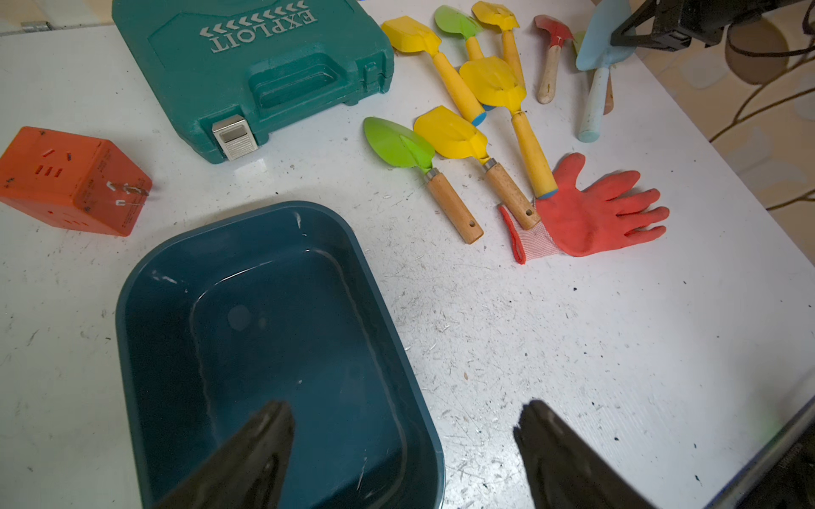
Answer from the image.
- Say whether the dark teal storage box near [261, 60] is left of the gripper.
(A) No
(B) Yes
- (B)
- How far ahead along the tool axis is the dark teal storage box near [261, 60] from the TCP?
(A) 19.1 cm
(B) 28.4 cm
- (B)
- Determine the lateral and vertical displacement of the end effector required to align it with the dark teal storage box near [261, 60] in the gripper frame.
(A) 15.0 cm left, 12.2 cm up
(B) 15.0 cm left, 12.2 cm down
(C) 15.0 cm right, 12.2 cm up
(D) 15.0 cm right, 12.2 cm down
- (A)
